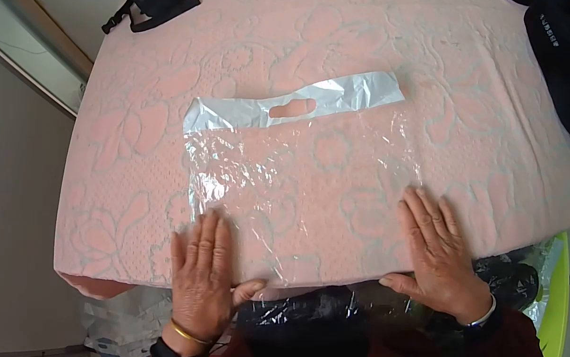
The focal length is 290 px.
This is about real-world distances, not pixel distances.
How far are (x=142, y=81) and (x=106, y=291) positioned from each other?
0.435 metres

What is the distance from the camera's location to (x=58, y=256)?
1.202 ft

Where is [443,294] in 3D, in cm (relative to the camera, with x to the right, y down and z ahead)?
(19.2, 13.6, 28.8)

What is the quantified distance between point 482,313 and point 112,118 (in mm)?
641

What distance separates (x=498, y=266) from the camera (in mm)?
483

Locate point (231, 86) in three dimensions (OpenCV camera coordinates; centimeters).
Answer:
(-8.3, -14.6, 43.9)

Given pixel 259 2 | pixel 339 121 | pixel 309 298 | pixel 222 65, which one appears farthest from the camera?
pixel 259 2

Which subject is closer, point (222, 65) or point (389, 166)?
point (389, 166)

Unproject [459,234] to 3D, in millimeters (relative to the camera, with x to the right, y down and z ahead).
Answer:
(226, 71, 319)

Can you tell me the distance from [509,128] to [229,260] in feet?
1.565

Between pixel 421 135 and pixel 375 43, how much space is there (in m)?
0.181

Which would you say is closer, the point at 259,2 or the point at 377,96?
the point at 377,96

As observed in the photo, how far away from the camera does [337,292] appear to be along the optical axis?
34.6cm

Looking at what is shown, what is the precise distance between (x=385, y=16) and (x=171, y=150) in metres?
0.453

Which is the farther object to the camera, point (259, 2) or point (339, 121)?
point (259, 2)

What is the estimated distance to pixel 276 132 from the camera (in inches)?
15.25

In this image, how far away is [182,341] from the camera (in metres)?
0.289

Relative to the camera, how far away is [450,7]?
460mm

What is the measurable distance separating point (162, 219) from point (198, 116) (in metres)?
0.153

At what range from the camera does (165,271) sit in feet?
1.157

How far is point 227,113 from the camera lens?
37.6 cm

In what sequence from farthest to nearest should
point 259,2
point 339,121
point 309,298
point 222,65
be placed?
point 259,2 → point 222,65 → point 339,121 → point 309,298

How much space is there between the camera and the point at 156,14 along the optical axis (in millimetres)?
517
